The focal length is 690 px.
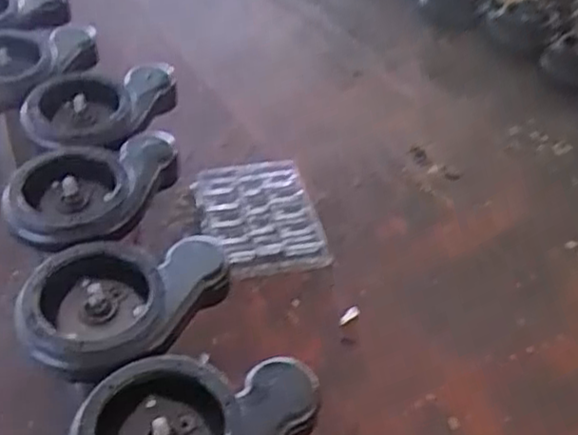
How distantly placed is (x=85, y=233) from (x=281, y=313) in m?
0.267

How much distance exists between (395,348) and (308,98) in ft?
1.406

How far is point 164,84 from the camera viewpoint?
0.759 meters

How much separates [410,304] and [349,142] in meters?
0.295

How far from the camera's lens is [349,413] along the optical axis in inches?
26.57

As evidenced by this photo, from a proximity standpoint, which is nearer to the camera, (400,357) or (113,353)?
(113,353)

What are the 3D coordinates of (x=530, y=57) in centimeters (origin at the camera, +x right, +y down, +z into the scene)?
(41.7, -27.5, 120.3)

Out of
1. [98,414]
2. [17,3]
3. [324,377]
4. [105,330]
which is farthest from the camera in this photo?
[17,3]

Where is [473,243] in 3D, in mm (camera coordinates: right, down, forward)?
(232, 32, 872)

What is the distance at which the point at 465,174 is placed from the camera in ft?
3.256

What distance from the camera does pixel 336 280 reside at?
806mm

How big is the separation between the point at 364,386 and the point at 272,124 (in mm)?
425

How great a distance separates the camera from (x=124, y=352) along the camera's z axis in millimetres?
498

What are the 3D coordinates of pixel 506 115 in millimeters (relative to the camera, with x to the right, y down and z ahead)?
(342, -160, 1098)

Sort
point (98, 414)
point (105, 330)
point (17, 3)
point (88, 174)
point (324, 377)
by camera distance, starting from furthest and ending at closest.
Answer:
point (17, 3) → point (324, 377) → point (88, 174) → point (105, 330) → point (98, 414)

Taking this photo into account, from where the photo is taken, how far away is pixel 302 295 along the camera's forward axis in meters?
0.788

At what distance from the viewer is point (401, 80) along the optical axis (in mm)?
1137

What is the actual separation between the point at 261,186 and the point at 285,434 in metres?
0.460

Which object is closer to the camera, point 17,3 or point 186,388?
point 186,388

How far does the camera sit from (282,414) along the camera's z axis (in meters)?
0.463

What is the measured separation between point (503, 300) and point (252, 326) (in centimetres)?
28.9

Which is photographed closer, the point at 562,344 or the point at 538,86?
the point at 562,344

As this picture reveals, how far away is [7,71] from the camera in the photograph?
0.763 meters
